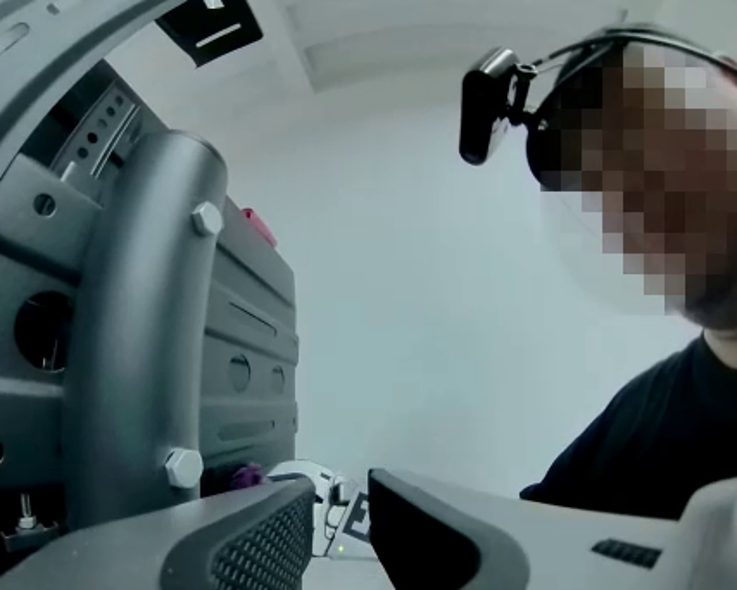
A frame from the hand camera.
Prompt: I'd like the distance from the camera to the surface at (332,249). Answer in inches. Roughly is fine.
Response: 37 in

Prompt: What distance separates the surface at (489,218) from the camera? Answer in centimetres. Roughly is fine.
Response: 92 cm

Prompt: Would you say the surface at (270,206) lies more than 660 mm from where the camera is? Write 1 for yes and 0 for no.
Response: 1

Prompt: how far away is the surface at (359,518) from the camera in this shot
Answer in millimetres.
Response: 225 mm

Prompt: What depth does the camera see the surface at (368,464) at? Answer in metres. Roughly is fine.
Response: 0.67 m

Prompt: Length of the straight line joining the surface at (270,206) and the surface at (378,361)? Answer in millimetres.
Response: 783 mm

